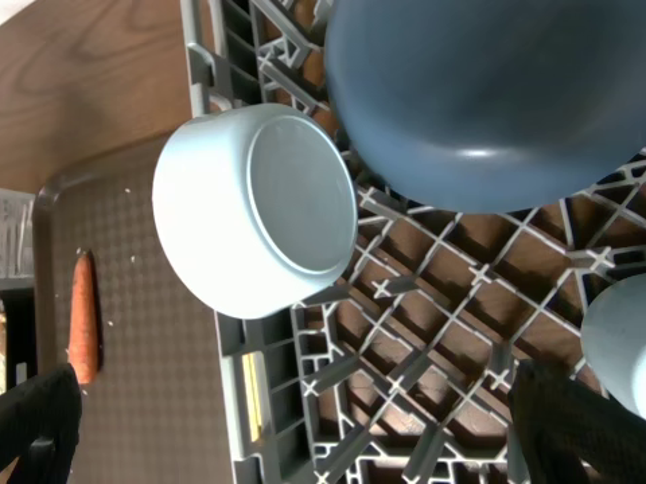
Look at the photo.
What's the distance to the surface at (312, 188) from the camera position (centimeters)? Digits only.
22.1
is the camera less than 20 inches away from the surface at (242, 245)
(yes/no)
yes
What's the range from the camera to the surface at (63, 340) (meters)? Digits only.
0.480
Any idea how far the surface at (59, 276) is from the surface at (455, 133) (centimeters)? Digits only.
46.6
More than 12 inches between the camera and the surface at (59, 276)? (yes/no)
yes
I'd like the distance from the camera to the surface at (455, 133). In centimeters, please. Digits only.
22.3
